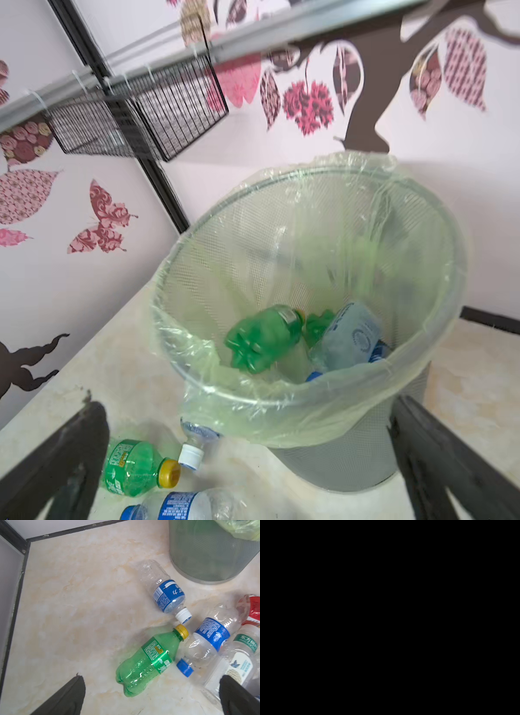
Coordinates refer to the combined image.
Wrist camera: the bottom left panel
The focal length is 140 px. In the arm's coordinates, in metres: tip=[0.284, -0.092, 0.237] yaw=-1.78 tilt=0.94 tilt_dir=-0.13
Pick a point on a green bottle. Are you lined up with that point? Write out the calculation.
Green bottle: at (149, 658)
Where the gripper would land if lowered straight down: (160, 682)
Error right in the picture ≈ -0.017 m
Error up in the picture ≈ 0.036 m
Picture right, in the arm's axes = (cos(yaw), sin(yaw)) = (cos(-1.78), sin(-1.78)) = (-0.208, -0.978)
Picture up, in the arm's axes = (-sin(yaw), cos(yaw)) = (0.978, -0.208)
Move = error right · picture right + error up · picture up = -0.017 · (-0.208, -0.978) + 0.036 · (0.978, -0.208) = (0.039, 0.009) m
Target = tip + move = (0.284, -0.092) + (0.039, 0.009) = (0.323, -0.083) m
Distance to move = √(0.039² + 0.009²) = 0.040 m
Lined up (within 0.02 m)? 0.040 ≥ 0.02, so no
